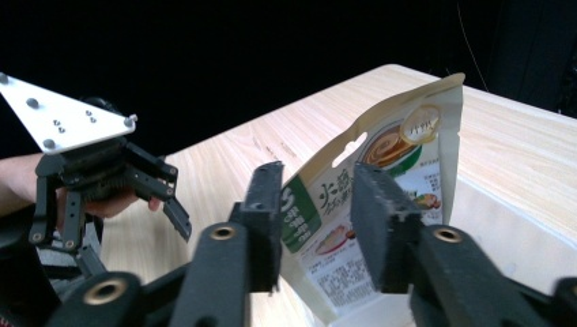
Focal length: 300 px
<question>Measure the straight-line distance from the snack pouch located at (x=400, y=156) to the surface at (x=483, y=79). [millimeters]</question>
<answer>1450 millimetres.</answer>
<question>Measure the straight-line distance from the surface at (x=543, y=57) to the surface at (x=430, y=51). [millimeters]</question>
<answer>407 millimetres.</answer>
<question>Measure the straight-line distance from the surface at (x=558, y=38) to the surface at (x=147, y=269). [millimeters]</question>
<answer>1406 millimetres.</answer>
